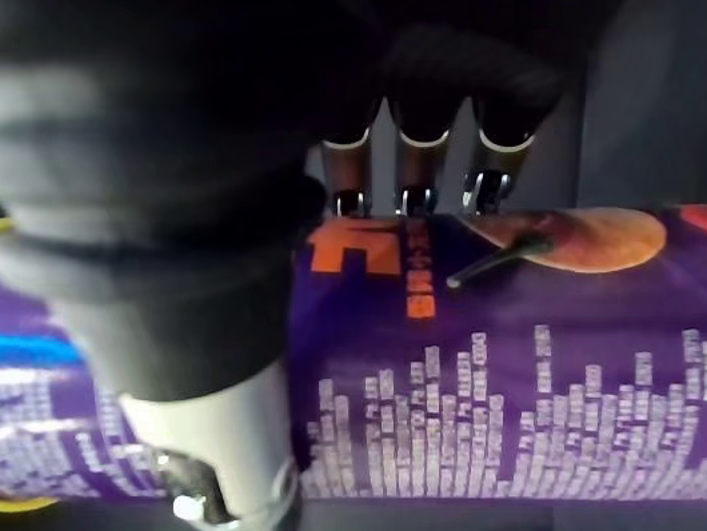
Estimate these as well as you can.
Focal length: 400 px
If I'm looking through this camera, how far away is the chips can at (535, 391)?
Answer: 3 inches
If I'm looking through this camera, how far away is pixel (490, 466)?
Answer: 3 inches
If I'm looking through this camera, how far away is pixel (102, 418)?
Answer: 3 inches
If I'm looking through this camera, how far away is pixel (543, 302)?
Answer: 3 inches
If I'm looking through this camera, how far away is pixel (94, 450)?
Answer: 3 inches
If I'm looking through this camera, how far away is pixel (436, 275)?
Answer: 4 inches
